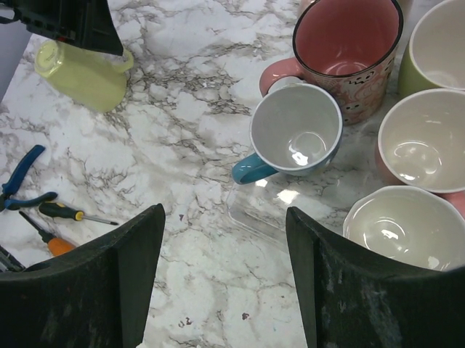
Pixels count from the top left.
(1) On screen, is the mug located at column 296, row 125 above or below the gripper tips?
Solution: In the picture, the mug located at column 296, row 125 is above the gripper tips.
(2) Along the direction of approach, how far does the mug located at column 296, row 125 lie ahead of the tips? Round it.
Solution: In the pointing direction, the distance still to close between the jaws and the mug located at column 296, row 125 is 17 cm.
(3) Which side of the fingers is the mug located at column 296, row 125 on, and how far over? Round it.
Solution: Measured sideways from the fingers, the position of the mug located at column 296, row 125 is 8 cm right.
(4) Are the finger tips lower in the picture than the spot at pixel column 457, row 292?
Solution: No.
